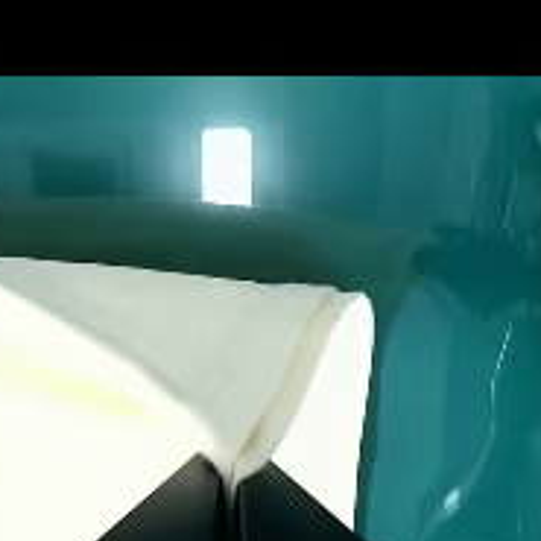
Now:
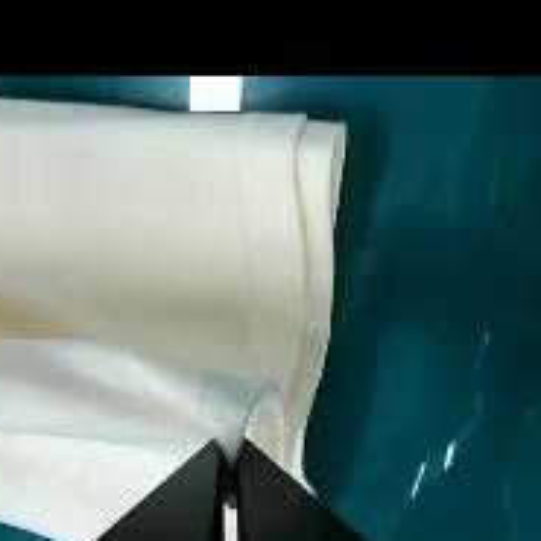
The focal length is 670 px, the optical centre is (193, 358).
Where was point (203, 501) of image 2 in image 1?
on the gripper
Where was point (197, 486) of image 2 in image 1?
on the gripper
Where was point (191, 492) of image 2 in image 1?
on the gripper
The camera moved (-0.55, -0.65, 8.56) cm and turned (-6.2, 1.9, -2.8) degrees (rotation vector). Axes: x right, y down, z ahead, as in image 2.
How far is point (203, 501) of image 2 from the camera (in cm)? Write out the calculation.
Match in image 1: it moves with the camera, so can't triangulate
Depth by eye ≈ 12.8 cm
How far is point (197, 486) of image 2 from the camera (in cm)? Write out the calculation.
Match in image 1: it moves with the camera, so can't triangulate
Depth by eye ≈ 13.5 cm
